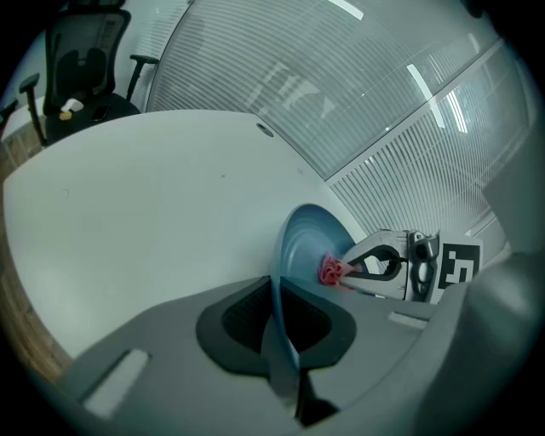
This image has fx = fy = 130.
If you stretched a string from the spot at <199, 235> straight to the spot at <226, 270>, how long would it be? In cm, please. My estimate is 3.6 centimeters.
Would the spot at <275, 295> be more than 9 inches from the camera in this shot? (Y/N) N.
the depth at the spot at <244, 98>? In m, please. I'd say 0.389 meters.
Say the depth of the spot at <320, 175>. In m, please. Depth: 0.506 meters.
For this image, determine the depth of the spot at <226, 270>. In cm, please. It's roughly 9.8 centimeters from the lens.
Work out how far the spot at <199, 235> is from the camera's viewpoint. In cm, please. It's roughly 9.8 centimeters from the lens.
